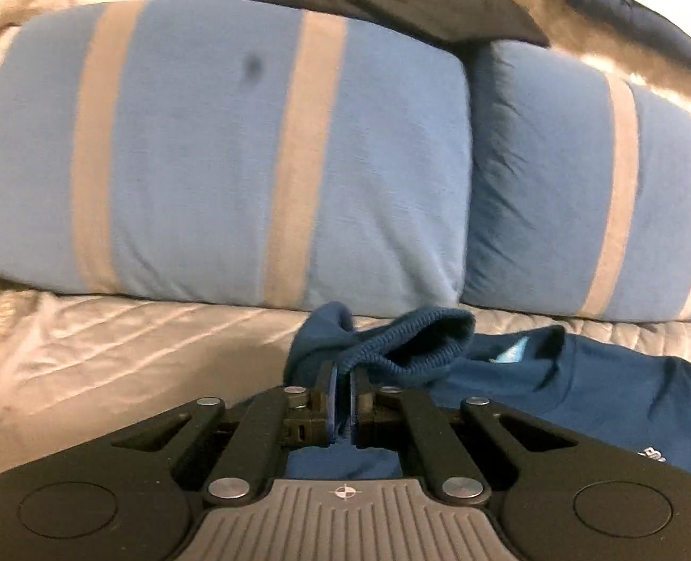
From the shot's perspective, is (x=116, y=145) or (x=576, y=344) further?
(x=576, y=344)

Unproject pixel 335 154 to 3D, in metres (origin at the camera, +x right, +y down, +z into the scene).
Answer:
(-0.009, -0.110, 0.330)

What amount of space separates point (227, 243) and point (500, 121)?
29.3 cm

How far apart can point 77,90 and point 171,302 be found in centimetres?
23.6

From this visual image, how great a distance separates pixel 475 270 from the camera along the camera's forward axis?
0.408 metres

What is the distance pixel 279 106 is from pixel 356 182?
96mm

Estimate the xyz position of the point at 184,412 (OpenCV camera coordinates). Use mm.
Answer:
(-39, 32, 85)

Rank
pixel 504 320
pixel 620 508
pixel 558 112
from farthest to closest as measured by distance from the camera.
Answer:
1. pixel 504 320
2. pixel 558 112
3. pixel 620 508

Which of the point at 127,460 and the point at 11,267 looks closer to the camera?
the point at 127,460

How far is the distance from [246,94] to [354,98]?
96 mm

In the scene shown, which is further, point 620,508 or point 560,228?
point 560,228

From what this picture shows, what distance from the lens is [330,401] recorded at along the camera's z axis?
104 millimetres

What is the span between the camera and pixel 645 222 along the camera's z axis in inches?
14.38

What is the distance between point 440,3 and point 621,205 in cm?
31.0

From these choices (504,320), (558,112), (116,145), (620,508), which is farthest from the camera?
(504,320)

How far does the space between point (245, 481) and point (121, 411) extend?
27.5 cm

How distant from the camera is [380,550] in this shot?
0.046 m

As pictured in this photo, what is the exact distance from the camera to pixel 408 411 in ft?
0.296

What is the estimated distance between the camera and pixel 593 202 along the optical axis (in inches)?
14.25

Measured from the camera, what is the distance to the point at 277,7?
11.72 inches

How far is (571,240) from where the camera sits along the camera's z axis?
1.235 ft

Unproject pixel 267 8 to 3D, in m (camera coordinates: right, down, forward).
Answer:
(-0.073, -0.254, 0.295)

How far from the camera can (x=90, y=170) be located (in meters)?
0.284
